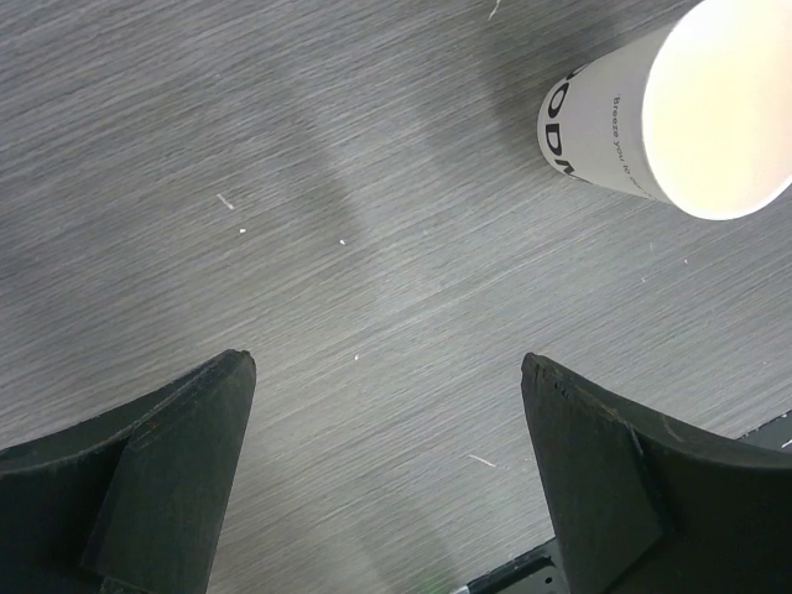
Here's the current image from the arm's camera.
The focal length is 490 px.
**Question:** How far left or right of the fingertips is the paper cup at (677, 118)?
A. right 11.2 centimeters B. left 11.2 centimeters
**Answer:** A. right 11.2 centimeters

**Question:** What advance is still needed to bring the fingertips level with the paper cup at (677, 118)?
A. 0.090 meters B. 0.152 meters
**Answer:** A. 0.090 meters

